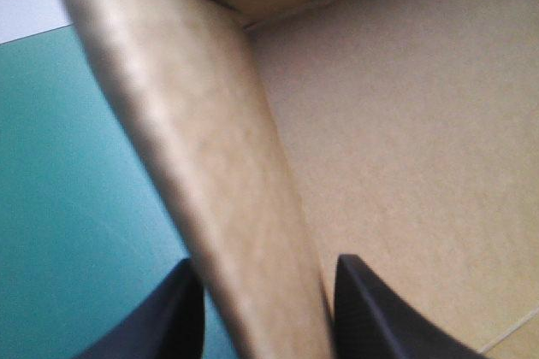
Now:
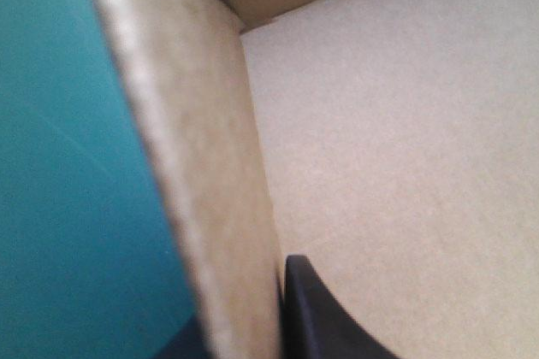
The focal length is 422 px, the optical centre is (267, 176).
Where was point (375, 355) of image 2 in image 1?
on the gripper
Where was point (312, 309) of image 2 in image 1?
on the gripper
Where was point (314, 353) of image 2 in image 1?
on the gripper
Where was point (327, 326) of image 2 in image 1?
on the gripper
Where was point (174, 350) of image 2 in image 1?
on the gripper
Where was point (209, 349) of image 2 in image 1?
on the gripper
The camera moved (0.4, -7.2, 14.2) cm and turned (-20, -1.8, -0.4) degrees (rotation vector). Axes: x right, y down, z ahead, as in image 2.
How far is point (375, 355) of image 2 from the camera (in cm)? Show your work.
In image 1: it moves with the camera, so can't triangulate
Depth by eye ≈ 7.1 cm
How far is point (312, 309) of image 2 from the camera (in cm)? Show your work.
In image 1: it moves with the camera, so can't triangulate
Depth by eye ≈ 8.6 cm
